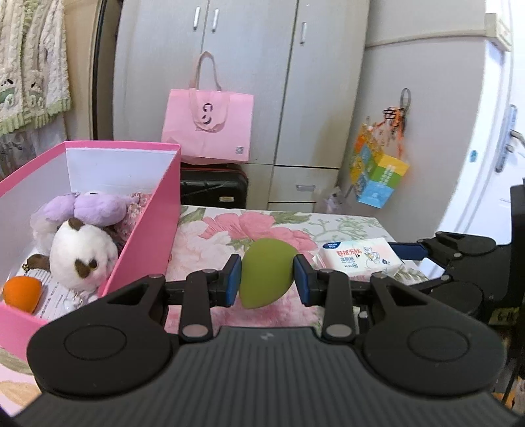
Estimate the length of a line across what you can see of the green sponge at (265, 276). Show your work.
True size ~ 4.7 cm
Edges: (261, 306), (272, 238)
Size in pixels = sqrt((272 - 261)**2 + (306 - 238)**2) = 69 px
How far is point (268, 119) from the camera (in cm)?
97.7
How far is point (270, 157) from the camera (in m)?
1.06
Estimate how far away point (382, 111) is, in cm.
86.3
